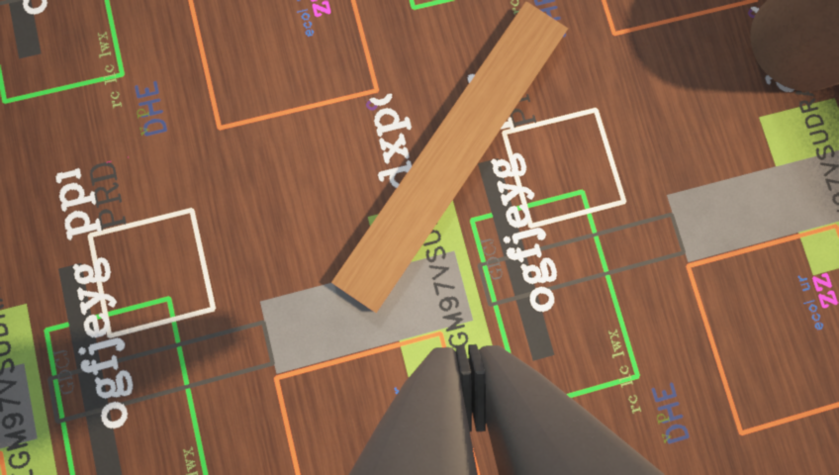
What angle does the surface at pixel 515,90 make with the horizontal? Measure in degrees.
0°.
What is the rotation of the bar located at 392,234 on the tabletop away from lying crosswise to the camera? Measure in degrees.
56°.
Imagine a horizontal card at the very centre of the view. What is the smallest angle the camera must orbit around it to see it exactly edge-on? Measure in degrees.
84°.
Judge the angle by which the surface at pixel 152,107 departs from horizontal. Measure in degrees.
0°.
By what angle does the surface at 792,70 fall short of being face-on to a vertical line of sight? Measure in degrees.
83°.
